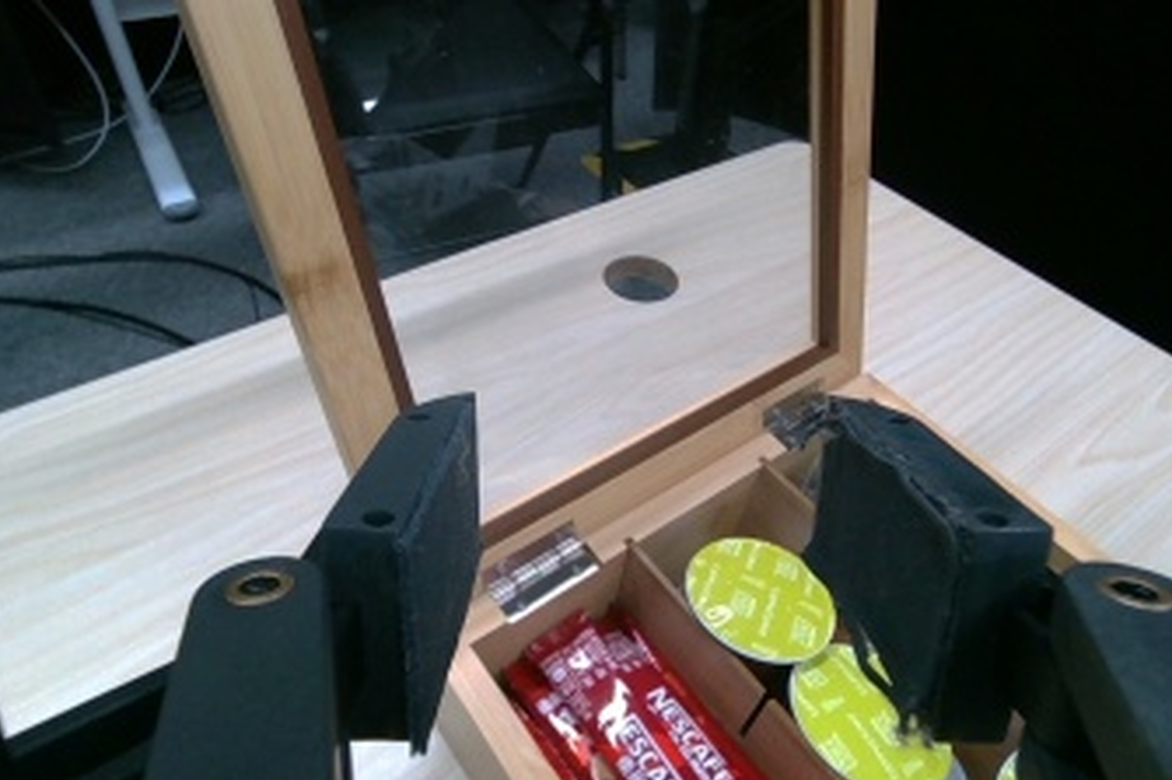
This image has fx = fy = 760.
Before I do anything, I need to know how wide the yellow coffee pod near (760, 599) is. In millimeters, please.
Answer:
~52 mm
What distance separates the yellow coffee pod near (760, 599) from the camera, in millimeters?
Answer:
~262 mm
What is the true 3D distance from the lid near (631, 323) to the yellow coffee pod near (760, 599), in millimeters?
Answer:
~106 mm
